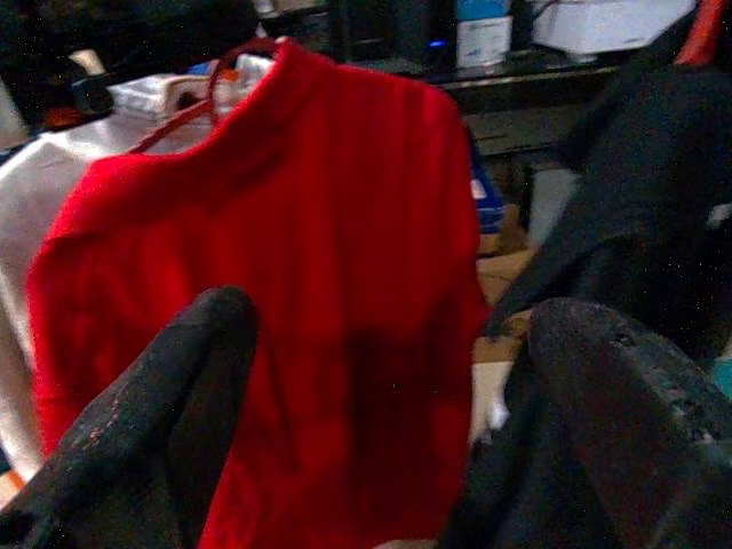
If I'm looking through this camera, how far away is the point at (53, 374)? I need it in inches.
about 12 inches
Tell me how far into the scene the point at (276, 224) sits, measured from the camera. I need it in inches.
about 13 inches
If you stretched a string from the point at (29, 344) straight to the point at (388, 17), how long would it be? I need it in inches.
about 31 inches
